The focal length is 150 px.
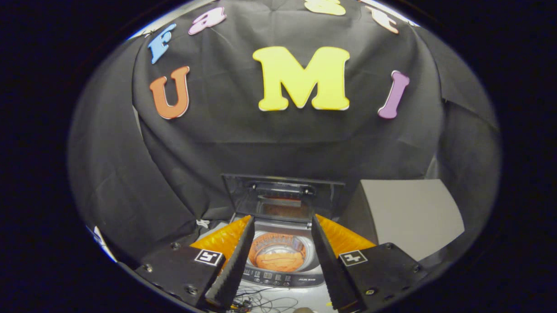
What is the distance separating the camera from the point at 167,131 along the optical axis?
64.6cm

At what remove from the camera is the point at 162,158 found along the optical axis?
2.336 ft

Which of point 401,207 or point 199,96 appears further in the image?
point 199,96

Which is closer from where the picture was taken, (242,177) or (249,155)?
(242,177)

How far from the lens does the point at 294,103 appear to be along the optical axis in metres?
0.540

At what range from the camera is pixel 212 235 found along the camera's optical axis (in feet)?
0.313

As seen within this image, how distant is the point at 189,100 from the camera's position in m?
0.557

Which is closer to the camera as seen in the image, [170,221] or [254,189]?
[254,189]

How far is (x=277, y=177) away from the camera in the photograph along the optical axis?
1.255 feet

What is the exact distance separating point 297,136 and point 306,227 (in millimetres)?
420

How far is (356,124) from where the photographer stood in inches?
22.46

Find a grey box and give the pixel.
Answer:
(409, 213)

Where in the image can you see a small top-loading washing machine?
(282, 278)

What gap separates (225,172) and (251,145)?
0.844 feet

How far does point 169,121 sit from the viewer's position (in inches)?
24.44

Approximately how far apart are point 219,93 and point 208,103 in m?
0.076

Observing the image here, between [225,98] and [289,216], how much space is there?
1.926 feet

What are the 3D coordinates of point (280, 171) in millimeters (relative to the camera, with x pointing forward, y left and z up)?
(732, -10, -87)

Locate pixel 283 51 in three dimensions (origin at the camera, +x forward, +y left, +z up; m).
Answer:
(0.409, -0.010, 0.456)
